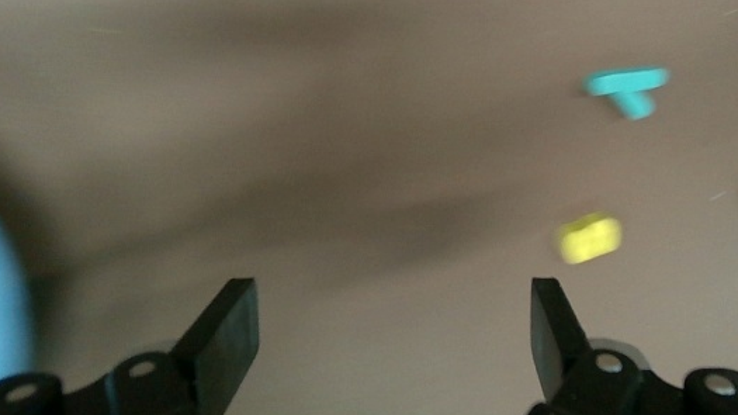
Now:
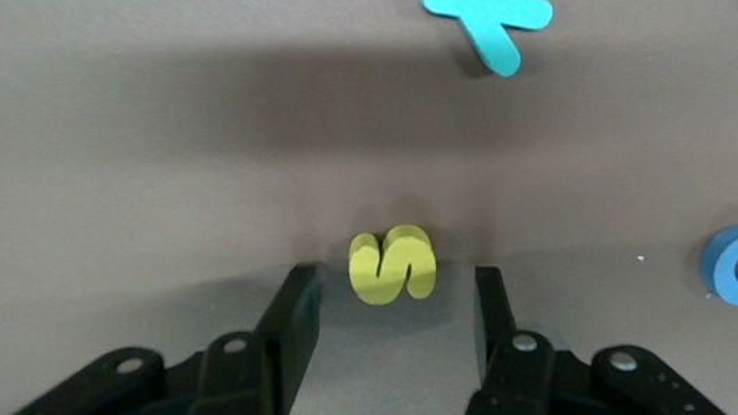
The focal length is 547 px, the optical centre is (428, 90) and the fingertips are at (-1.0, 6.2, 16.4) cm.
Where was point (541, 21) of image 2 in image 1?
[663, 81]
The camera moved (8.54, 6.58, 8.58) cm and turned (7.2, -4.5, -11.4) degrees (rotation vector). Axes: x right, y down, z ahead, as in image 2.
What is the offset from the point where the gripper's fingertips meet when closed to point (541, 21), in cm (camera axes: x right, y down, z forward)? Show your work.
Match in image 1: (663, 81)
Lens distortion: small
Without the rotation = (663, 81) rotated by (-7.2, 4.5, 11.4) degrees = (709, 204)
Shift in y = 204 - 21 = 183 px
Pixels from centre = 204 - 90 = 114 px
Depth = (focal length * move down - pixels from centre * move ahead) / shift = (547 * 6.58 - 114 * 8.58) / 183 = (3599.26 - 978.12) / 183 = 2621.14 / 183 = 14.3 cm
Right of the camera = (x - centre x) * depth / focal length = (541 - 428) * 14.3 / 547 = 3.0 cm
Down from the camera = (y - centre y) * depth / focal length = (21 - 90) * 14.3 / 547 = -1.8 cm
Offset = (right, down, depth) - fingertips = (3.0, -1.8, 14.3) - (-1.0, 6.2, 16.4) = (4.0, -8.0, -2.1) cm
Would closing now pinch that exact spot? no
